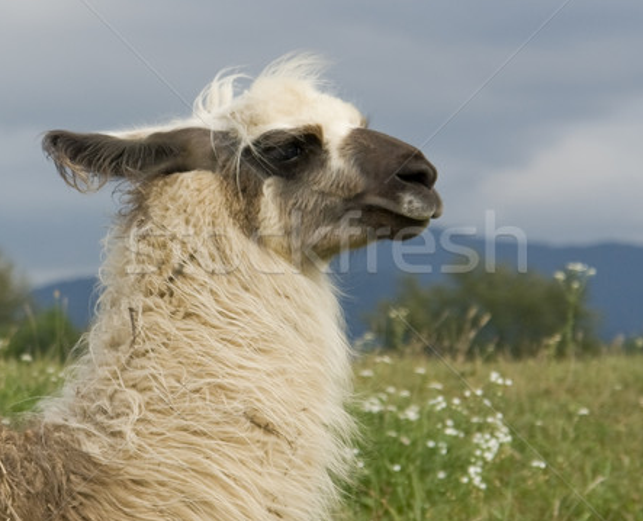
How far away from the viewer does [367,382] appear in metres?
6.87

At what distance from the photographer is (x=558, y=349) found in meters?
10.2

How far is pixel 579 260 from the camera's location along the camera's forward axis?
7980mm

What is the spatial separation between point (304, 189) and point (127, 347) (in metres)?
0.82

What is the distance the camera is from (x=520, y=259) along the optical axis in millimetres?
5755

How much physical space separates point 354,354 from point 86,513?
1235mm

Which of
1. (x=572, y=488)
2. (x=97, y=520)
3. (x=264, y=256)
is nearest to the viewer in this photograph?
(x=97, y=520)

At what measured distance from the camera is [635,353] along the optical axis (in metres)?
9.63

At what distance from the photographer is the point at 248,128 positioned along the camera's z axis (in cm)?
391

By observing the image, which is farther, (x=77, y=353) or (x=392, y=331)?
(x=392, y=331)

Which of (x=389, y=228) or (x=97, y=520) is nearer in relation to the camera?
(x=97, y=520)

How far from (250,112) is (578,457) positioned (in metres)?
2.81

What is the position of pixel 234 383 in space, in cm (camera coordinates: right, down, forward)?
(-26, 36, 339)

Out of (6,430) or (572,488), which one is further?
(572,488)

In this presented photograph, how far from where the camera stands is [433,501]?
16.8ft

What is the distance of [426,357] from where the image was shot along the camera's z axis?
8.42 metres

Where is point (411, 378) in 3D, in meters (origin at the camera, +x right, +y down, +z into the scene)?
(0.56, 0.73, 7.18)

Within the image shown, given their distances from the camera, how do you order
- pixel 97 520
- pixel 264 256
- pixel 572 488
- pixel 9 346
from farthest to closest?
pixel 9 346
pixel 572 488
pixel 264 256
pixel 97 520

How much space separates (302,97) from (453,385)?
11.0 feet

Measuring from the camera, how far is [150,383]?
11.1 ft

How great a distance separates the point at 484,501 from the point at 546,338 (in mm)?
3987

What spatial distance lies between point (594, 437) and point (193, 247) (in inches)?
137

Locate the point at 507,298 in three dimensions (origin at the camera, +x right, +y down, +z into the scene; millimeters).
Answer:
(8094, 1643, 50129)
